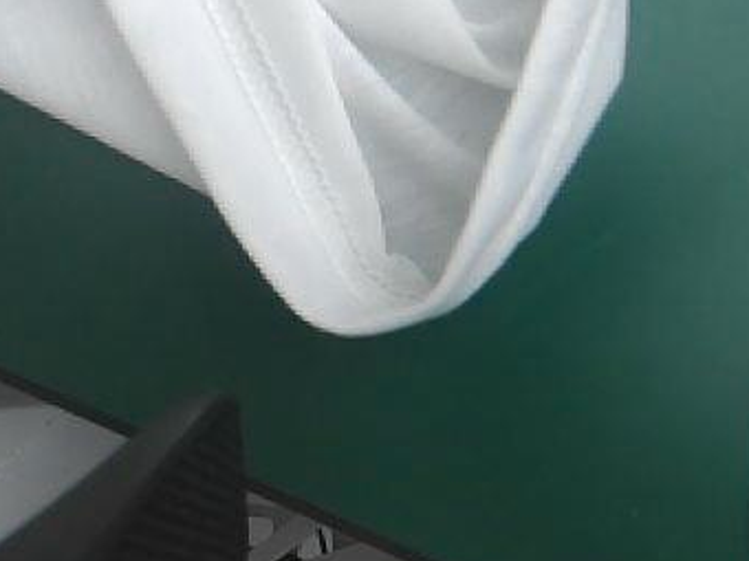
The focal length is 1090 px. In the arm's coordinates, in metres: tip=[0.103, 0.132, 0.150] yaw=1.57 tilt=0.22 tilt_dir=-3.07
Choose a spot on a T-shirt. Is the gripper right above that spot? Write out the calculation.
T-shirt: at (419, 128)
Going straight down, the gripper lands at: (494, 299)
Error right in the picture: about -0.013 m
Error up in the picture: about 0.032 m
Picture right, in the arm's axes = (cos(yaw), sin(yaw)) = (cos(1.57), sin(1.57)) = (0.001, 1.000)
Picture up, in the arm's axes = (-sin(yaw), cos(yaw)) = (-1.000, 0.001)
Move = error right * picture right + error up * picture up = -0.013 * (0.001, 1.000) + 0.032 * (-1.000, 0.001) = (-0.032, -0.013) m
New position = tip + move = (0.103, 0.132) + (-0.032, -0.013) = (0.071, 0.119) m
Length of the move = sqrt((-0.032)^2 + (-0.013)^2) = 0.035 m
Lined up (within 0.02 m)? 0.035 >= 0.02, so no
